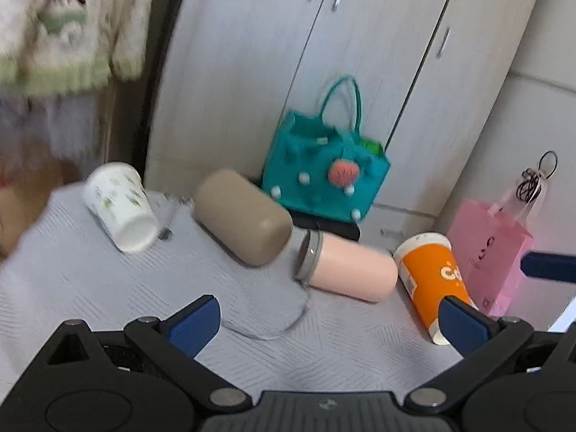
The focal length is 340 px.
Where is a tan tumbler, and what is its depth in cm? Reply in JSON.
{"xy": [244, 218], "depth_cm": 35.6}
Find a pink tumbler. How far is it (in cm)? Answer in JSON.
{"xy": [347, 270], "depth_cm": 37.4}
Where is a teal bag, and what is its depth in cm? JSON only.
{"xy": [326, 179], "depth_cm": 84.1}
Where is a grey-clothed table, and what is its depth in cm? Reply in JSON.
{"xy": [93, 284], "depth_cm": 26.1}
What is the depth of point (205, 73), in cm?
80.1
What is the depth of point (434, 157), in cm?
113.3
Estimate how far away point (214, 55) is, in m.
0.78
